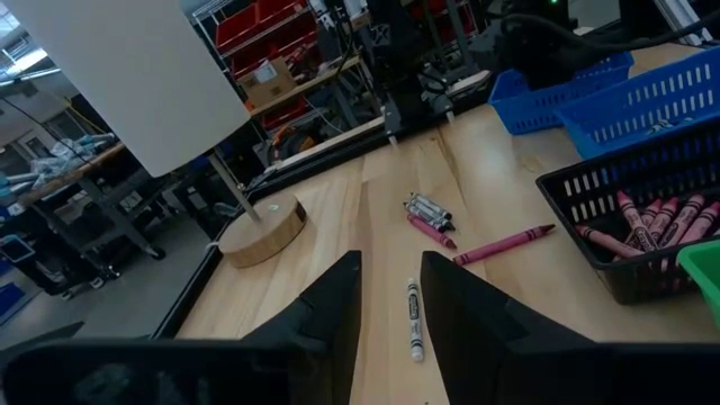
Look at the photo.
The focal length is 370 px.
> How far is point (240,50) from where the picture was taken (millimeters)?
3523 mm
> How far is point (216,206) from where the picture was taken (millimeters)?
703 mm
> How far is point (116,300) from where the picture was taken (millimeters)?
3020 mm
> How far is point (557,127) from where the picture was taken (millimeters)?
454 mm
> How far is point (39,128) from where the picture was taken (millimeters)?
3835 mm
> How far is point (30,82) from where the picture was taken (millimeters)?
3933 mm
